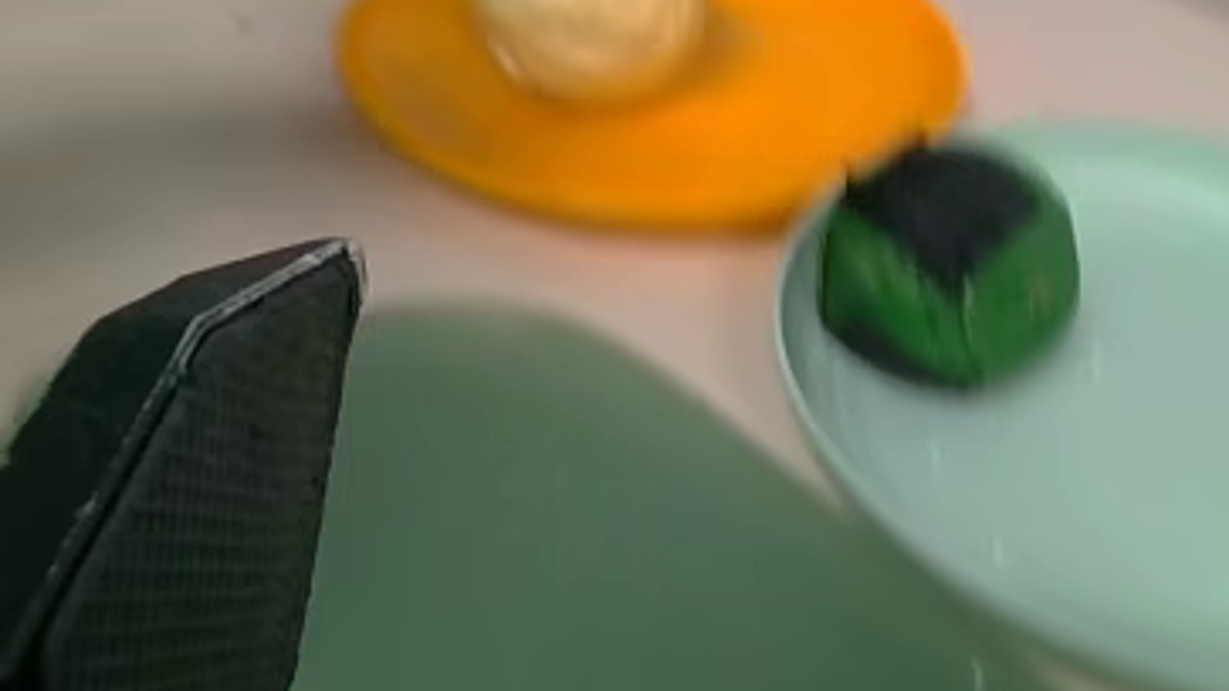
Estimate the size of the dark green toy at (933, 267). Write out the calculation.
Physical size ≈ 6.3 cm
Edges: (821, 267), (1078, 267)
Size in pixels = 1078 − 821 = 257 px
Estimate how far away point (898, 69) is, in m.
0.44
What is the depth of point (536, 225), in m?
0.37
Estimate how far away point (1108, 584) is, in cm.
26.6
